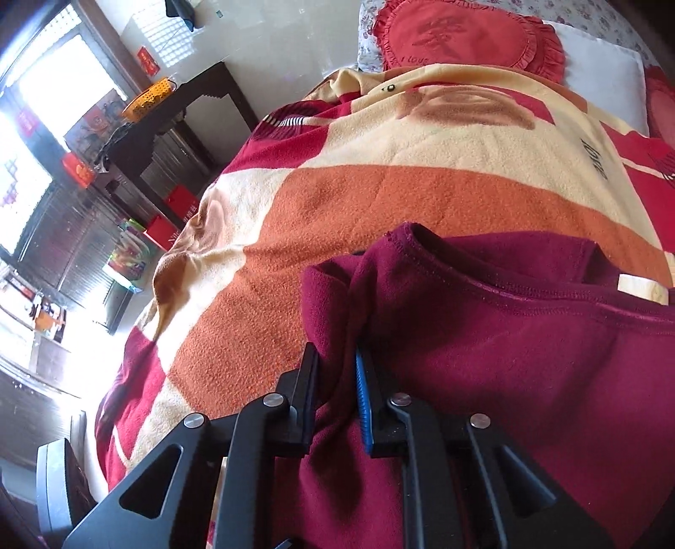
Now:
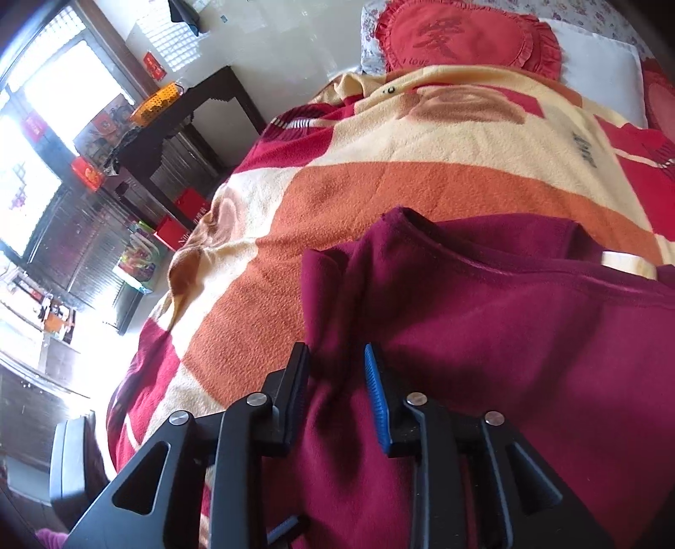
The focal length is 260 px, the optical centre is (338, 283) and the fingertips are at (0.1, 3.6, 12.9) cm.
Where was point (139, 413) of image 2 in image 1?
[126, 427]
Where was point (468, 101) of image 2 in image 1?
[474, 102]
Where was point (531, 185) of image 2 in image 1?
[544, 197]
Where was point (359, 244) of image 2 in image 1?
[361, 264]
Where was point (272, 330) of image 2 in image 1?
[261, 348]
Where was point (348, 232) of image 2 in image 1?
[344, 244]
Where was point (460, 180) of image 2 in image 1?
[469, 189]
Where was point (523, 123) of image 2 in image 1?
[533, 129]
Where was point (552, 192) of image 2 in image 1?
[565, 205]
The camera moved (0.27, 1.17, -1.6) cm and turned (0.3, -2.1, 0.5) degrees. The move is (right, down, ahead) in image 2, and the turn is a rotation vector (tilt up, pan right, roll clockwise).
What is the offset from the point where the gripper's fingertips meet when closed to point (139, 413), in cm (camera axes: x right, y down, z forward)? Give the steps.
Match in image 1: (126, 427)
Lens distortion: too large to triangulate
Depth ≈ 20.2 cm
Right of the camera ≈ -22.7 cm
Down from the camera ≈ 14.7 cm
From the fingertips = (right, down, depth) - fingertips = (-22.7, 14.7, 20.2) - (0.1, 3.6, 12.9) = (-22.8, 11.1, 7.3) cm
Would closing now pinch that exact spot? no
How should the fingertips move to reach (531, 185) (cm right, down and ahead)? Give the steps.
Match in image 1: (544, 197)
Lens distortion: too large to triangulate
Depth ≈ 12.7 cm
Right of the camera ≈ 12.7 cm
Down from the camera ≈ -6.5 cm
From the fingertips = (right, down, depth) - fingertips = (12.7, -6.5, 12.7) - (0.1, 3.6, 12.9) = (12.6, -10.1, -0.2) cm
Would closing now pinch that exact spot? no
